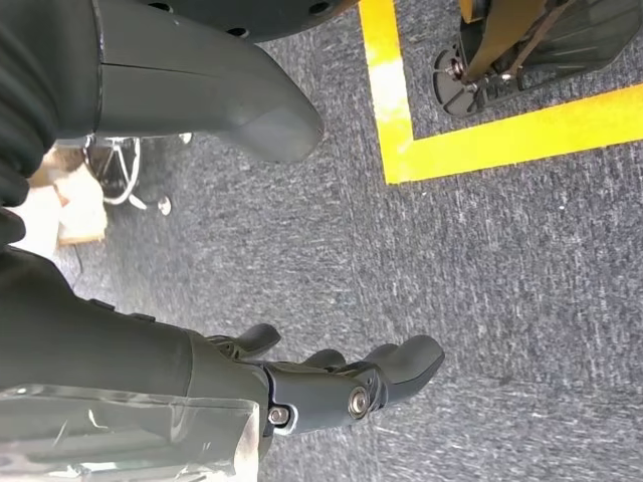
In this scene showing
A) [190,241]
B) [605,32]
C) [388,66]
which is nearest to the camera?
[605,32]

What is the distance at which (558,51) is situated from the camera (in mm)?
485

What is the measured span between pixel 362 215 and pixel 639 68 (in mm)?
386

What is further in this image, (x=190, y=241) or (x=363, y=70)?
(x=190, y=241)

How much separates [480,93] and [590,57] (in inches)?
4.68

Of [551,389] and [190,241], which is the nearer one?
[551,389]

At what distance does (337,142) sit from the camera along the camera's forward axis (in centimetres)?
71.3

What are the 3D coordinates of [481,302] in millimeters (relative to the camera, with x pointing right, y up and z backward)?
(214, -82, -598)

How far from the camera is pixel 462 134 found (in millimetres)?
582

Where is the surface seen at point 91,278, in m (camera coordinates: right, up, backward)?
(-0.695, -0.114, -1.364)

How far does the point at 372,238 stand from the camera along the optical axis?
69.5 centimetres

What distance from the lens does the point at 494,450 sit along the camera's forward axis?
0.622m

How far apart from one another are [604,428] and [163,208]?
921mm

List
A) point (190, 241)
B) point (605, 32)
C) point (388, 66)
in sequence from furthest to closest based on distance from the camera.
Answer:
point (190, 241) > point (388, 66) > point (605, 32)

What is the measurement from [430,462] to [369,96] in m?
0.569

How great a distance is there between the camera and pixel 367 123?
0.672 metres

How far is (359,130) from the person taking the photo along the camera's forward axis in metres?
0.683

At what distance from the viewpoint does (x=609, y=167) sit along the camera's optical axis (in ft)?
1.577

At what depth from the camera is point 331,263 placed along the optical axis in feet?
2.475

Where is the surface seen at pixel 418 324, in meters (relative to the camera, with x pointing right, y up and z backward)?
(0.144, -0.125, -0.667)

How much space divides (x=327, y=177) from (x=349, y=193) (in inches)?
1.98

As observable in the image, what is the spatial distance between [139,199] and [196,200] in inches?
9.14
